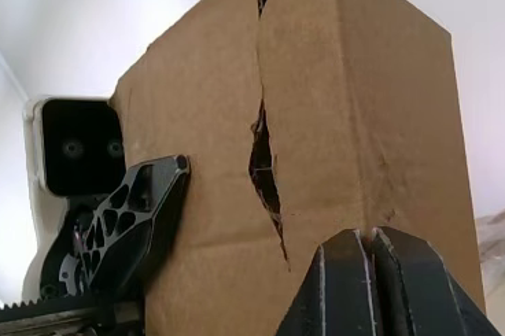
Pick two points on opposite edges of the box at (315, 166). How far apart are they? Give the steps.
True size ≈ 7.4 cm
Endpoints: (191, 185), (463, 145)
Size in the image = √((463 - 191)² + (185 - 145)²) = 275 px
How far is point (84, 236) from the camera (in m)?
0.193
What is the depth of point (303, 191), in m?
0.112
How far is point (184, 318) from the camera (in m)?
0.152
